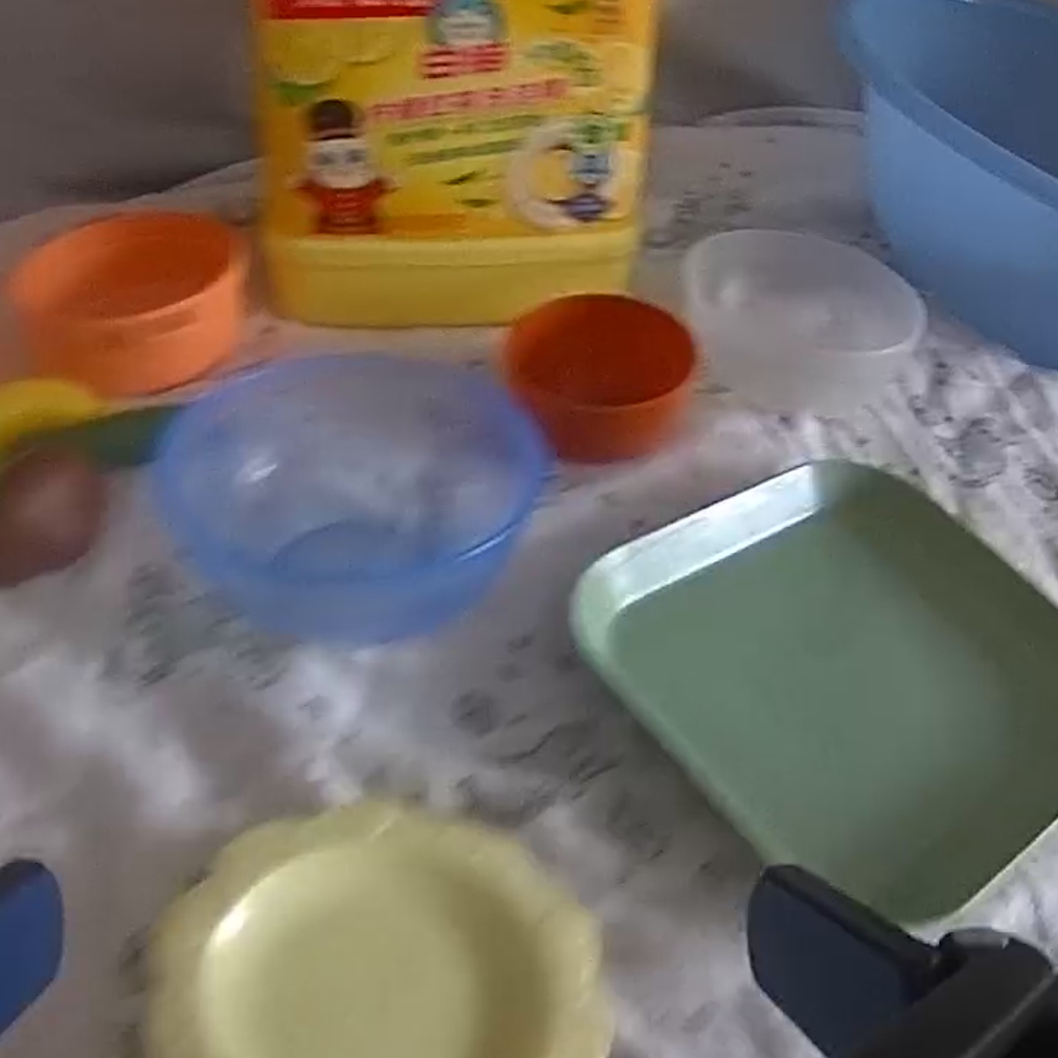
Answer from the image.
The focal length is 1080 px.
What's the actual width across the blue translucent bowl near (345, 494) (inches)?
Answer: Something like 3.9 inches.
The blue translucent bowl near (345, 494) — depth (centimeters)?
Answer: Depth: 34.5 centimeters.
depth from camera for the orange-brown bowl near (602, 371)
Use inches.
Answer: About 14.4 inches.
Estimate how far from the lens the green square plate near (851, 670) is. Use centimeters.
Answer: It's about 29.0 centimeters away.
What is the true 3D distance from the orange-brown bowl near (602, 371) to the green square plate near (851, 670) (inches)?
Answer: Straight line: 5.5 inches.
